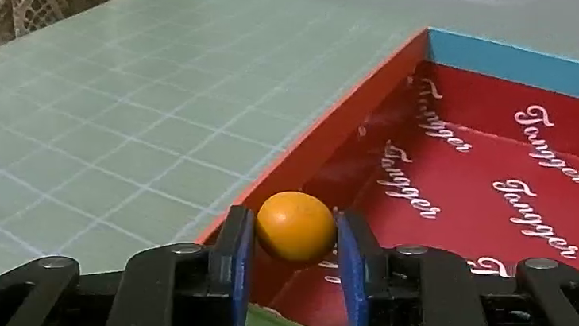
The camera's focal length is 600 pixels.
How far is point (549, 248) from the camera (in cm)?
24.4
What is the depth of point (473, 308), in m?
0.081
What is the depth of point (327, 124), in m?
0.232
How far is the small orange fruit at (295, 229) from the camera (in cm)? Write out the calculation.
True size ≈ 1.8 cm
Opposite edges: (292, 191), (299, 265)
Size in pixels = √((299 - 292)² + (265 - 191)²) = 74 px
Depth = focal length × true size / size in pixels = 600 × 1.8 / 74 = 14.6 cm
